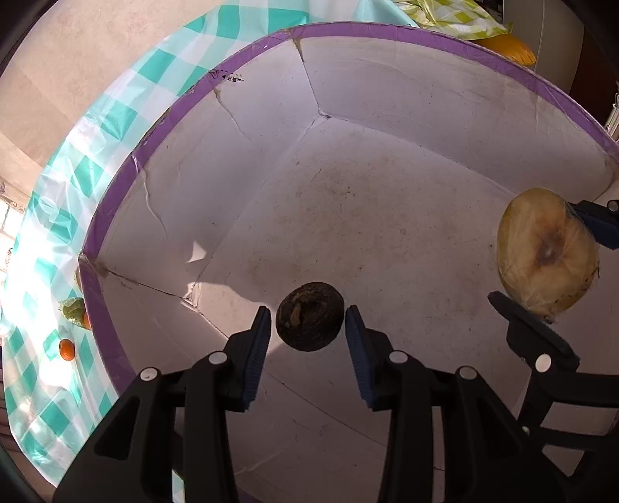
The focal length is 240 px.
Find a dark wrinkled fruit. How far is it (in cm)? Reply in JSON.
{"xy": [310, 315], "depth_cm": 11.7}
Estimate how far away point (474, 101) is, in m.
0.12
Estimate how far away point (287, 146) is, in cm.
22.2
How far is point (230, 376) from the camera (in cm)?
7.1
